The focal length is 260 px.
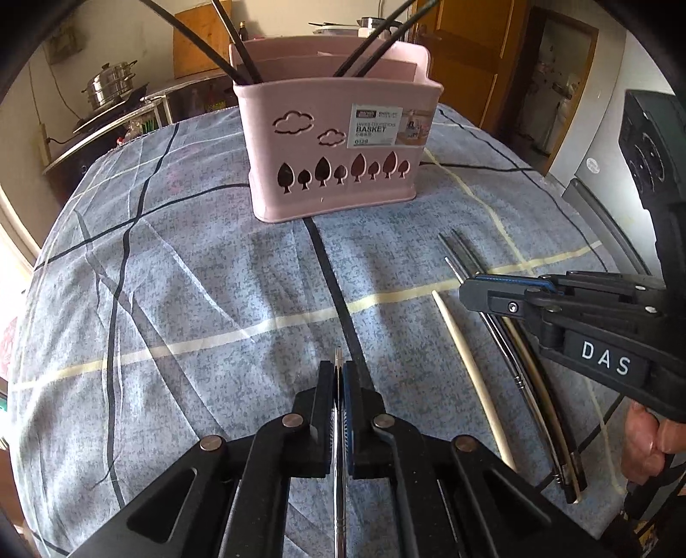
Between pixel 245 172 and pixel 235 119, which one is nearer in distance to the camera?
pixel 245 172

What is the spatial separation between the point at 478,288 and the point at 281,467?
0.419ft

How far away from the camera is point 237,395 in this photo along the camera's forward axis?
12.5 centimetres

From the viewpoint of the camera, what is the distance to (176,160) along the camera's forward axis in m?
0.253

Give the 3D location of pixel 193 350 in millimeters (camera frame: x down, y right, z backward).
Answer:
(29, -86, -136)

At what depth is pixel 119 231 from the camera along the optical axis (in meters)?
0.185

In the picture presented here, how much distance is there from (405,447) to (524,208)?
0.957ft

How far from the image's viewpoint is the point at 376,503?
10.1cm

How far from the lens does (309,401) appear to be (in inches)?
3.56

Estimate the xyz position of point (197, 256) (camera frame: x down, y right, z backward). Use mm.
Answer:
(-32, -104, -170)

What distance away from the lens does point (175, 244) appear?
176mm

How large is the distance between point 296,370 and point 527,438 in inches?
5.85

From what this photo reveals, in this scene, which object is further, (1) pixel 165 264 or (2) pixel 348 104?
(1) pixel 165 264

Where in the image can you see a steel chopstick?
[338,359]

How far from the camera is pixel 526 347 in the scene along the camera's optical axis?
5.73 inches

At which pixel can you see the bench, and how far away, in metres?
(192, 279), 0.160 metres

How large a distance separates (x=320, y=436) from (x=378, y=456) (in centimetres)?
1.9

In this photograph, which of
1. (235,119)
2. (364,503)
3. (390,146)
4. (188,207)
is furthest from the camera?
(235,119)

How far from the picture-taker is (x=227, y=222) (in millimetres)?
191
